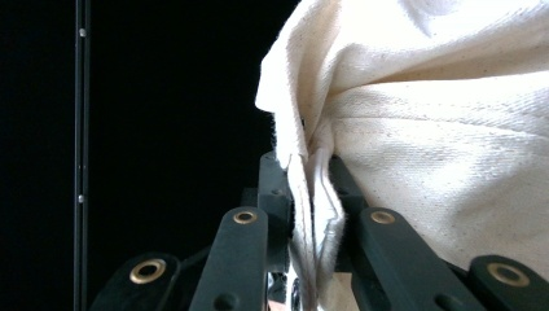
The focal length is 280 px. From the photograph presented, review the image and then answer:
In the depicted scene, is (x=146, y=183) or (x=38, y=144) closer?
(x=38, y=144)

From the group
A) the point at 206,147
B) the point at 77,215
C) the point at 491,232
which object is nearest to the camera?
the point at 491,232

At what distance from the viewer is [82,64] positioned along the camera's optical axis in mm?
868

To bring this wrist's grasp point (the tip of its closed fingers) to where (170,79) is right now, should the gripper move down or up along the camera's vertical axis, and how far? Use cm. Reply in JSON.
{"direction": "up", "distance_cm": 27.9}

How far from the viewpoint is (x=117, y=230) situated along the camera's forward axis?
1.000 m

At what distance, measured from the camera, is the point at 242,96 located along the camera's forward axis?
1.174m

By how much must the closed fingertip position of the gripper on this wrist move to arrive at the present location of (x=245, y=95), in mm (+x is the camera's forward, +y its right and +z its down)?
(1066, -129, -257)

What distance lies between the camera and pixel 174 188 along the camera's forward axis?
1081 millimetres

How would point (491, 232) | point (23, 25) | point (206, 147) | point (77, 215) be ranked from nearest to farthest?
point (491, 232), point (23, 25), point (77, 215), point (206, 147)

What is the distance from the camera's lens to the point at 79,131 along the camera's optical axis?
0.894m

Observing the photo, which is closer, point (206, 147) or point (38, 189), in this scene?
point (38, 189)

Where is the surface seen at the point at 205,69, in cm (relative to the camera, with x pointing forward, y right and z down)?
(107.8, -26.4, -32.9)

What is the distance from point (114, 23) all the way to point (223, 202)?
2.468 feet

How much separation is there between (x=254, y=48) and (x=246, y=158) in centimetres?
46.4

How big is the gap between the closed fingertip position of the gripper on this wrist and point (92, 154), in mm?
1012

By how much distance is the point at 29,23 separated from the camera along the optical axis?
2.620ft

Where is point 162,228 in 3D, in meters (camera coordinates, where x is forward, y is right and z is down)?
(1.082, -0.430, 0.284)

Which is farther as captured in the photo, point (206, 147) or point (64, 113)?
point (206, 147)

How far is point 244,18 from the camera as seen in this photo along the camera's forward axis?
3.709ft

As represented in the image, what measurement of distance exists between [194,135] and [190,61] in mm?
276

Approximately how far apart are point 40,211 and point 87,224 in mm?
136

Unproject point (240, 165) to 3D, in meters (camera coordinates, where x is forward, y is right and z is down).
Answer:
(1.210, -0.145, 0.043)

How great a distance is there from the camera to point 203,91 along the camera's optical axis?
1085 mm

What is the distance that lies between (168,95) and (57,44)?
1.125 ft

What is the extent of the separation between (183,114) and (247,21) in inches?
18.27

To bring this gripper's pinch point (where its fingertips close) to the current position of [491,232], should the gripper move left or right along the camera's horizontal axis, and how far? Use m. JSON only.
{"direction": "right", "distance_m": 0.093}

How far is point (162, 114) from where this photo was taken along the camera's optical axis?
1017mm
